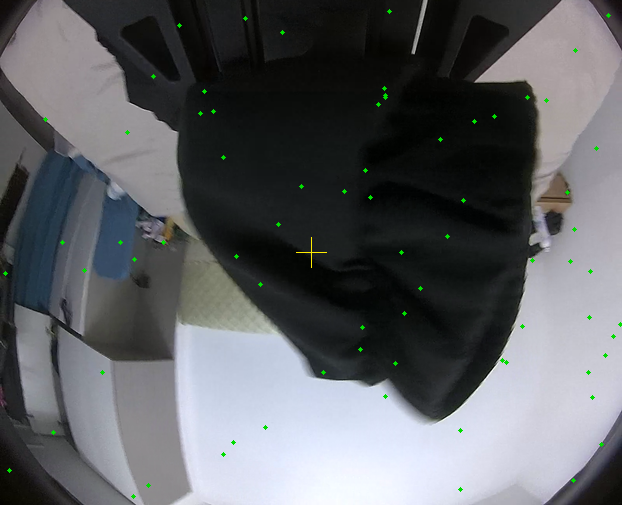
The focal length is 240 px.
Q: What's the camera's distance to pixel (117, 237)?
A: 843 millimetres.
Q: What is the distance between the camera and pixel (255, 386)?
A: 1015 millimetres.
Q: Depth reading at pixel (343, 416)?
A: 905 millimetres.
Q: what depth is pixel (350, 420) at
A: 894 millimetres.
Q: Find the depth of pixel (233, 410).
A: 975 millimetres.
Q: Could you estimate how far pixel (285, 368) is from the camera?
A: 1031 millimetres.
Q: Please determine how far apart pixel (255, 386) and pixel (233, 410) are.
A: 221 millimetres.
